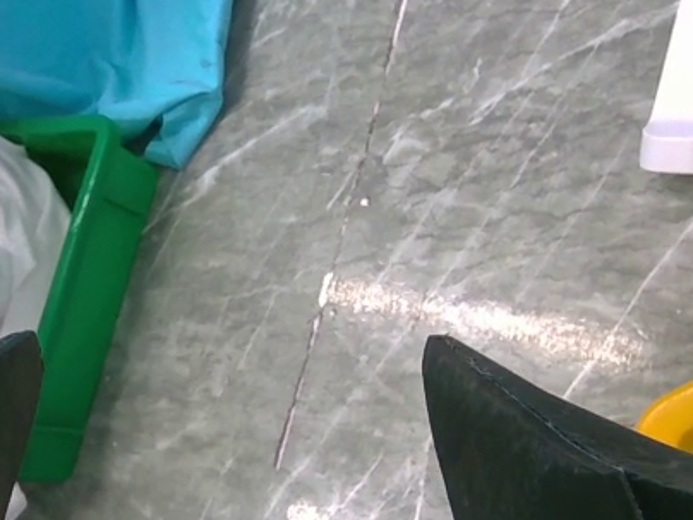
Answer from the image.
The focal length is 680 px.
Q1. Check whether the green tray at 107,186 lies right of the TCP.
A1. No.

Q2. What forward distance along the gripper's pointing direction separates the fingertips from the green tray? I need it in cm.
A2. Around 23 centimetres.

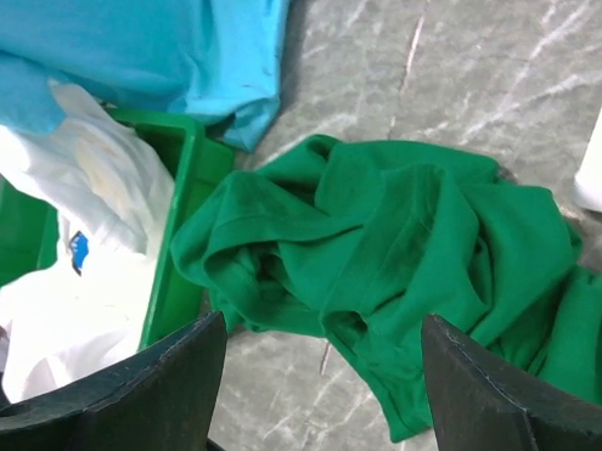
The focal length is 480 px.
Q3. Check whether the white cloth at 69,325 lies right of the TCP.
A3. No.

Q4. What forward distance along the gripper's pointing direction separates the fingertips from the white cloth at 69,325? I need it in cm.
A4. Around 16 centimetres.

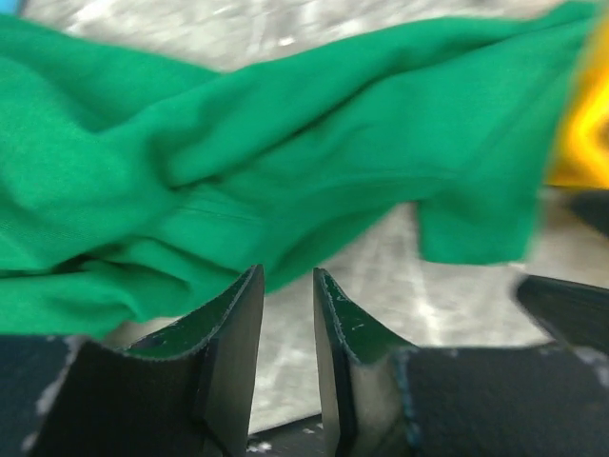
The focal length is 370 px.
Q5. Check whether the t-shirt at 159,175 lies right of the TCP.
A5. No.

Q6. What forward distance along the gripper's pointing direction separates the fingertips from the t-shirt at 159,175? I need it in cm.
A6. Around 3 centimetres.

